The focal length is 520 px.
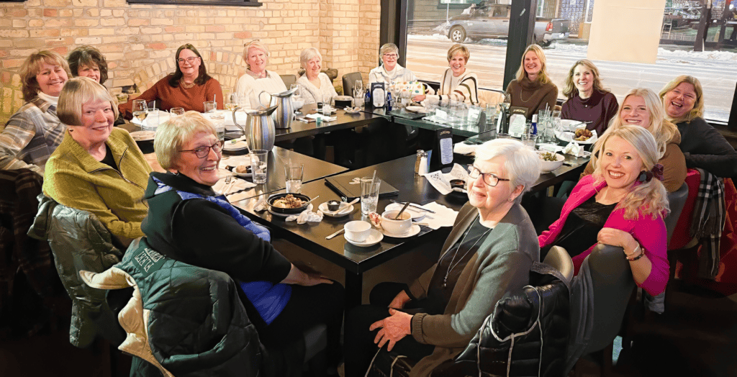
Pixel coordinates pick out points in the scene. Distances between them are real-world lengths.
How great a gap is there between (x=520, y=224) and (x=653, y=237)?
0.58 meters

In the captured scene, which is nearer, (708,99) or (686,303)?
(686,303)

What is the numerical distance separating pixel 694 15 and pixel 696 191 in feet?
8.15

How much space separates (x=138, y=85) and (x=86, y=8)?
81 centimetres

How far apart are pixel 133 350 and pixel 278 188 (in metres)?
1.14

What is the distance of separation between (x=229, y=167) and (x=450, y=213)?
1262mm

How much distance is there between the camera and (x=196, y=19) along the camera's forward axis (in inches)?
209

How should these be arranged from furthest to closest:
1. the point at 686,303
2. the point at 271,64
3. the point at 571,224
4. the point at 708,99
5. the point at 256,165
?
the point at 271,64 > the point at 708,99 > the point at 686,303 > the point at 256,165 > the point at 571,224

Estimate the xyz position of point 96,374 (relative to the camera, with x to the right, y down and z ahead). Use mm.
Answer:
(-1242, 848, 2363)

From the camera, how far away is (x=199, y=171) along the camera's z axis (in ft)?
5.85

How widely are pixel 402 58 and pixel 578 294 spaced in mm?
5496

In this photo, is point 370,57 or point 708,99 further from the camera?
point 370,57

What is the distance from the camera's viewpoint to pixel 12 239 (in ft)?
7.92

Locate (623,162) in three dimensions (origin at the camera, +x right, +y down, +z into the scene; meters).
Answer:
(0.97, -0.10, 1.97)

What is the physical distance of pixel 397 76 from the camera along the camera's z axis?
219 inches

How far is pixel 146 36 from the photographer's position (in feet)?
16.5

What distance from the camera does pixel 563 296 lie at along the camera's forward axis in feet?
4.85

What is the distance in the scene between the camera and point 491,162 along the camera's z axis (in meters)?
1.66

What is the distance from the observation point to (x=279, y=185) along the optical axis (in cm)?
260

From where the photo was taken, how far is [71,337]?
1.95 meters

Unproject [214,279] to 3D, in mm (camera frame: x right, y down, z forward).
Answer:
(-428, 252, 1436)

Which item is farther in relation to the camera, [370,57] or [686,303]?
[370,57]

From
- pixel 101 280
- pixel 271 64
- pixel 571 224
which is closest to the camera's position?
pixel 101 280
